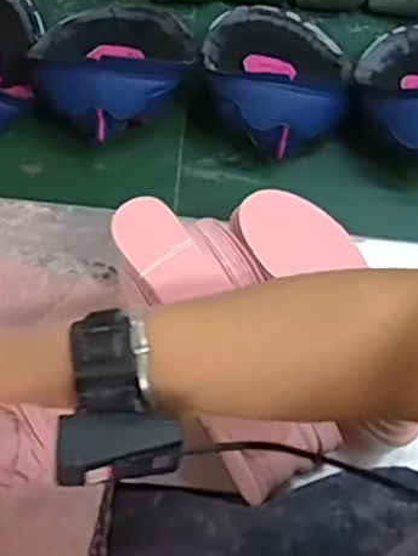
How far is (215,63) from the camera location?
737 millimetres

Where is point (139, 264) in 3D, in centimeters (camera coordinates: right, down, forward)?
(-5.5, -1.2, 57.6)

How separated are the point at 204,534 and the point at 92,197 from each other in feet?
1.124

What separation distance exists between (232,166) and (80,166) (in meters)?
0.159

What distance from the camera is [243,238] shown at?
2.026 ft

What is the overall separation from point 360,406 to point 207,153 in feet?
1.317

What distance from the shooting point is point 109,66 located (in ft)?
2.284

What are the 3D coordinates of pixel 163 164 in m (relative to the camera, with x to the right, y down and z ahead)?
(-0.049, -0.121, 0.766)

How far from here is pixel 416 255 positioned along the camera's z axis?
28.19 inches

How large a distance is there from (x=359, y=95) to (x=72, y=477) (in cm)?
48.5

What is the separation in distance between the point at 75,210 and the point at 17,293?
0.102 meters

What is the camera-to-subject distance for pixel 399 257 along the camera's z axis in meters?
0.720

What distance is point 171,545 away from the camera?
1.890 ft

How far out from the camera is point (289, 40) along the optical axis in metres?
0.827

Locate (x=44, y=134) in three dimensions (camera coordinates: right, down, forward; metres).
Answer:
(-0.175, -0.153, 0.756)

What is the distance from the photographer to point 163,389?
446mm

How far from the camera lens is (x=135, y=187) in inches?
29.45
